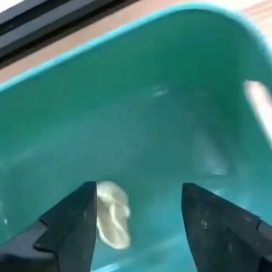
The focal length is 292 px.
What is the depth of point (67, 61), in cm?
11.3
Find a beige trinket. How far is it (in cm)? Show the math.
Position in the image: (111, 215)
Edge pixels: (112, 182), (114, 247)
Apparent span = sqrt((114 - 112)^2 + (247 - 182)^2) = 65 px
Real span ≈ 3.5 cm
Distance = focal length * real span / apparent span = 292 * 3.5 / 65 = 15.7 cm
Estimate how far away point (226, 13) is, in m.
0.099
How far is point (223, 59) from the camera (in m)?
0.122
